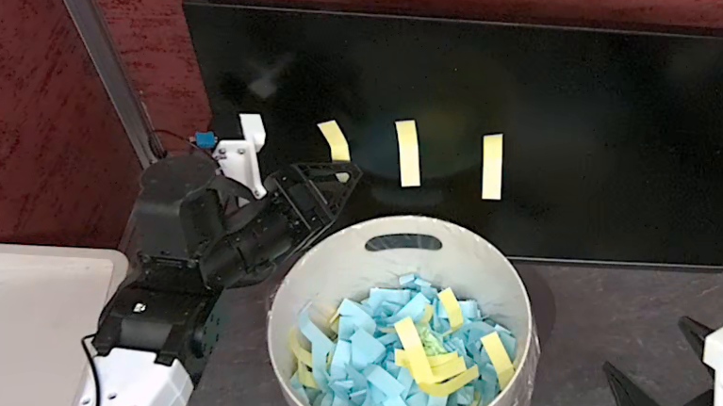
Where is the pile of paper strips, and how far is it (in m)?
(408, 357), 0.715 m
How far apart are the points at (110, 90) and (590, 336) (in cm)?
86.1
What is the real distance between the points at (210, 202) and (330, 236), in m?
0.209
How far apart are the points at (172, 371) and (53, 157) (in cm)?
62.2
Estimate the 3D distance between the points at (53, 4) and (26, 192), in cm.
27.9
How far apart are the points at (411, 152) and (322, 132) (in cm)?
9.3
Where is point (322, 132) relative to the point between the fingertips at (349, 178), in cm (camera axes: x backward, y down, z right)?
0.8, -4.7, -2.6
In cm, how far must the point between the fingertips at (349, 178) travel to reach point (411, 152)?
7.0
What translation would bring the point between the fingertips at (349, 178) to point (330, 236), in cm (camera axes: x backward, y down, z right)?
-3.0, 6.2, -2.5
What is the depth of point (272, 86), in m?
0.706
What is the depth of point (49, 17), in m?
0.964
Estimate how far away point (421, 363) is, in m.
0.712
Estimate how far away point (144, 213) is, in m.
0.512
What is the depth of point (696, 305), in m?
1.048
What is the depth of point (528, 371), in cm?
67.2
